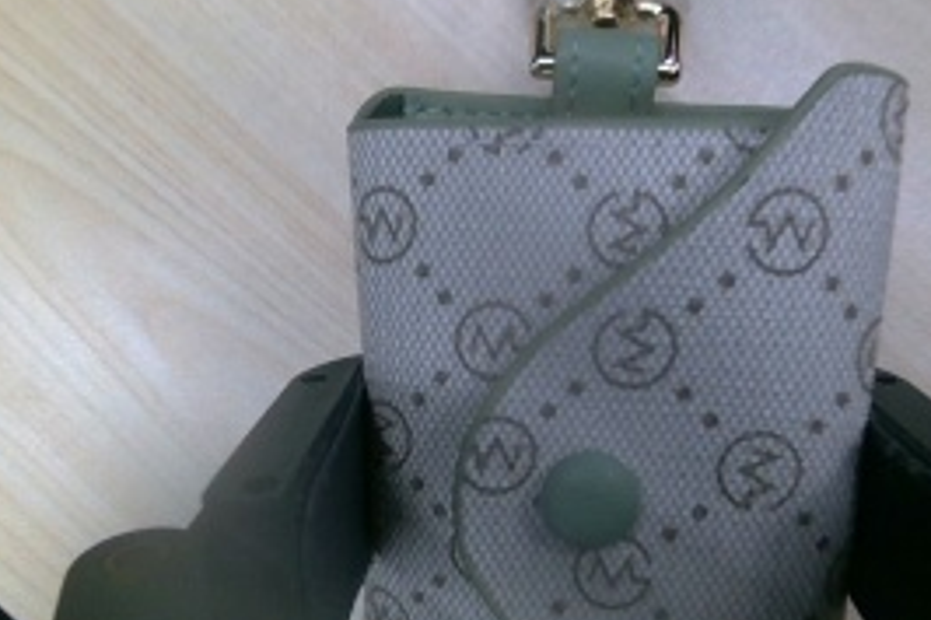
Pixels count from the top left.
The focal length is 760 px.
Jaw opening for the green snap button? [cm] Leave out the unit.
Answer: 1.0
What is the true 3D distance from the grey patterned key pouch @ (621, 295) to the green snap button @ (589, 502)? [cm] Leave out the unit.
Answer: 2.1
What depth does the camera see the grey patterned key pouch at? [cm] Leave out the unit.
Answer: 7.4
